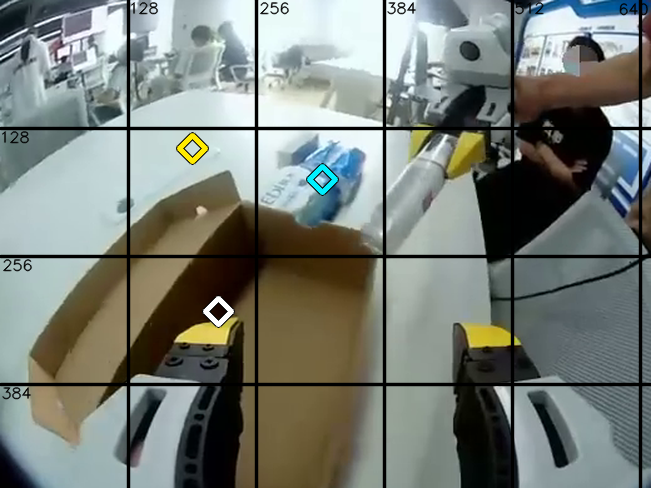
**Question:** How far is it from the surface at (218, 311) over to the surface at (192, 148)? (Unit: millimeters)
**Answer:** 441mm

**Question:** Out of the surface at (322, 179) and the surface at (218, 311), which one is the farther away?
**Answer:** the surface at (322, 179)

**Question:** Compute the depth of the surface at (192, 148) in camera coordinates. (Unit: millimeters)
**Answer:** 533mm

